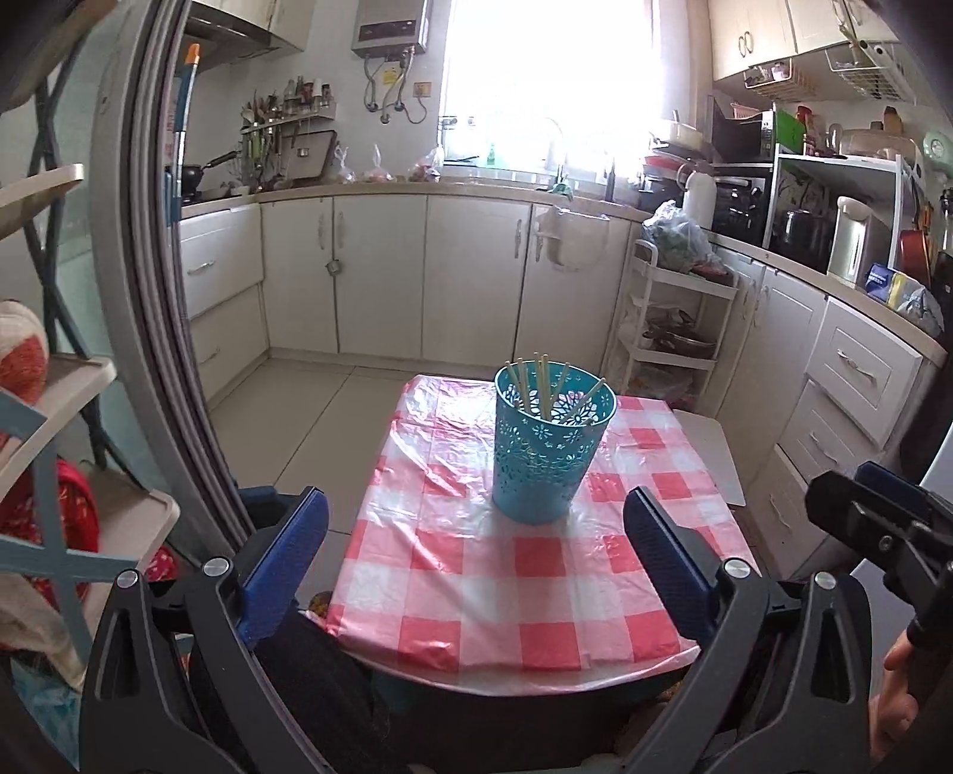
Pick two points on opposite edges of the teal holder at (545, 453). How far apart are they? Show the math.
Physical size ≈ 11.4 cm
Edge pixels: (495, 444), (597, 446)
Size in pixels = √((597 - 495)² + (446 - 444)²) = 102 px
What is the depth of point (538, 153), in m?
1.575
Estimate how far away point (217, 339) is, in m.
1.168
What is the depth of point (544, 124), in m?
1.490
